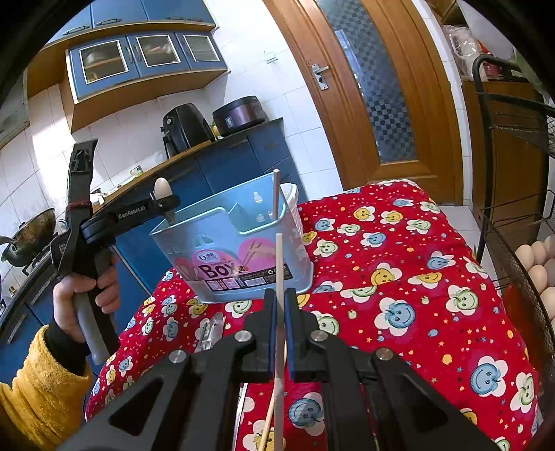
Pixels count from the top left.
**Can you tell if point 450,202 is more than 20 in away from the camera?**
yes

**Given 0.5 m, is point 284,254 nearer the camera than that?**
yes

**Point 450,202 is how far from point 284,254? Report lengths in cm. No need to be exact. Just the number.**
142

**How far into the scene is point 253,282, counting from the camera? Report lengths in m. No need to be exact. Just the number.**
0.27

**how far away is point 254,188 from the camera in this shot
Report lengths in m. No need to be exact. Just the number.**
0.26

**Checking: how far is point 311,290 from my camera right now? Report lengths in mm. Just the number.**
266

